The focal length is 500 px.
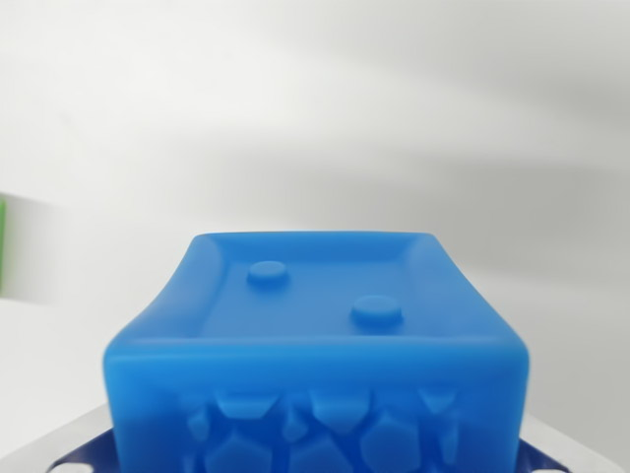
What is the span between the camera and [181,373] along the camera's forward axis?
0.068 meters

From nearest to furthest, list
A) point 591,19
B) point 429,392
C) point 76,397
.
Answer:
point 429,392
point 591,19
point 76,397

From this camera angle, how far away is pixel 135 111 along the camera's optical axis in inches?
9.20

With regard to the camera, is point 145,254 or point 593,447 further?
point 593,447

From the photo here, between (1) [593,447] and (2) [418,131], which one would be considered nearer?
(2) [418,131]

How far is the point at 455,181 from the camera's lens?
9.52 inches

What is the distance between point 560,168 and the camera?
0.240m

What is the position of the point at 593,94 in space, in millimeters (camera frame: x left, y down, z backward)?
(-124, -66, -230)

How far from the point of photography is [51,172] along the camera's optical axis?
24.2cm

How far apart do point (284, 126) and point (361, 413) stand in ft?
0.603

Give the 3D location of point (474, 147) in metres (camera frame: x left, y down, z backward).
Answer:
(-0.072, -0.043, -0.237)

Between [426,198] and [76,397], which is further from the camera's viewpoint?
[76,397]

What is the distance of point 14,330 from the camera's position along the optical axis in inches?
10.45

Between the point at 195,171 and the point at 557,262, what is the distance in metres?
0.186

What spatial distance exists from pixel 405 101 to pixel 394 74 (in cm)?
1.3

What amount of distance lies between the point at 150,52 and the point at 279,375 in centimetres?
20.2

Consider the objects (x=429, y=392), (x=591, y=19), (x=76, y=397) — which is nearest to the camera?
(x=429, y=392)

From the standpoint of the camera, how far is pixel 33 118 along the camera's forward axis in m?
0.235

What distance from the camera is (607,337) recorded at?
26.4 centimetres

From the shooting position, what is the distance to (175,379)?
68 mm

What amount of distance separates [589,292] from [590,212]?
0.042 meters

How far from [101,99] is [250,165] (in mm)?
74

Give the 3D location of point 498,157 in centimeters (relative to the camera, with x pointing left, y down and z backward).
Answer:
(-8.4, -3.9, -23.8)
